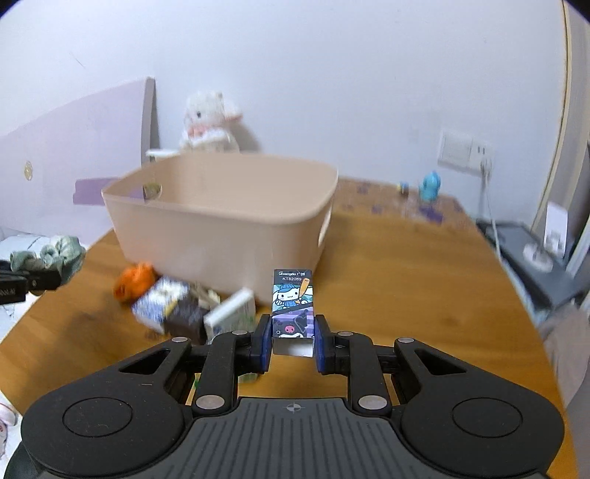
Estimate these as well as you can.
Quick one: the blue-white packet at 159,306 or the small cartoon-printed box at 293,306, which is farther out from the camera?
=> The blue-white packet
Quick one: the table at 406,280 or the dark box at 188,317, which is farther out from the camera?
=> The table
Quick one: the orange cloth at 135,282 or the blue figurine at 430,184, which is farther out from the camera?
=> The blue figurine
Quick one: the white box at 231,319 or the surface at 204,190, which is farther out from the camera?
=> The surface at 204,190
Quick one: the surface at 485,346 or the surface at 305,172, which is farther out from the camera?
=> The surface at 305,172
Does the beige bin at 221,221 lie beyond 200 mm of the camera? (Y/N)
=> Y
